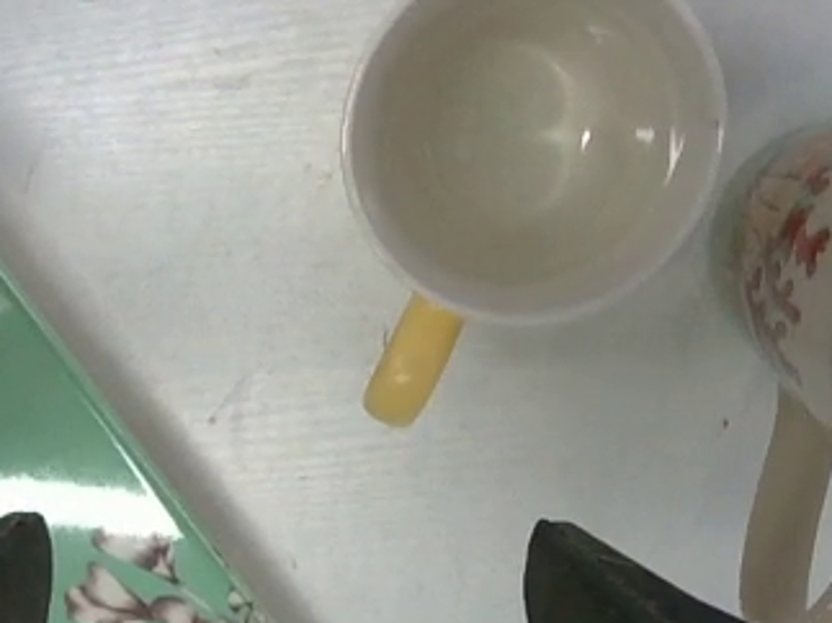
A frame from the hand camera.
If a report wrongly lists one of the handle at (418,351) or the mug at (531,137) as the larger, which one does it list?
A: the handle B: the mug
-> A
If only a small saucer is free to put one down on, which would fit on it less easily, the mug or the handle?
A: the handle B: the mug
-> B
